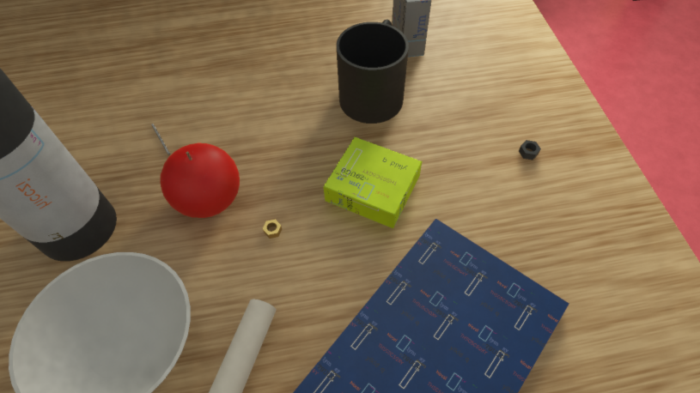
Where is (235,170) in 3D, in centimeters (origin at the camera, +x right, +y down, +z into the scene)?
(-11.3, -2.6, 48.3)

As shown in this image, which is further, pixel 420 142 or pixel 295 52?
pixel 295 52

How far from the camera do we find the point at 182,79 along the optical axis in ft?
2.023

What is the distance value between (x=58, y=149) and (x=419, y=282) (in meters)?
0.331

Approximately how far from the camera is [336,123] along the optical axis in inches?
22.46

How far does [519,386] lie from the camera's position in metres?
0.394

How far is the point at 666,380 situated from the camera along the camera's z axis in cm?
40.5

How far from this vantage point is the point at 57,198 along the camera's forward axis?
0.416 metres

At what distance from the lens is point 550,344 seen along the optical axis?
42.4cm

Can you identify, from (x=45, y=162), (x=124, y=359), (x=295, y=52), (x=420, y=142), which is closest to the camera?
(x=45, y=162)

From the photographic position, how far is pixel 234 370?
0.395 metres

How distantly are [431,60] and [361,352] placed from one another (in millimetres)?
389

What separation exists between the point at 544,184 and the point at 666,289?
150mm

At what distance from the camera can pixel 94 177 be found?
0.536 metres

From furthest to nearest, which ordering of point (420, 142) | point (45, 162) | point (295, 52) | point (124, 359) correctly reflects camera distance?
point (295, 52)
point (420, 142)
point (124, 359)
point (45, 162)

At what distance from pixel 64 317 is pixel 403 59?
0.403 metres

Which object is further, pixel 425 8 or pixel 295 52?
pixel 295 52

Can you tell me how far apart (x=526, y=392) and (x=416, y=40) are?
0.422 metres

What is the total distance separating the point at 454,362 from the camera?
1.333 ft

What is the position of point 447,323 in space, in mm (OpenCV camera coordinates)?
(86, 112, 424)

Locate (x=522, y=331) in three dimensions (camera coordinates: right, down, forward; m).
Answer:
(0.151, 0.118, 0.419)

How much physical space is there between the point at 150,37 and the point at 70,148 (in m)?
0.198
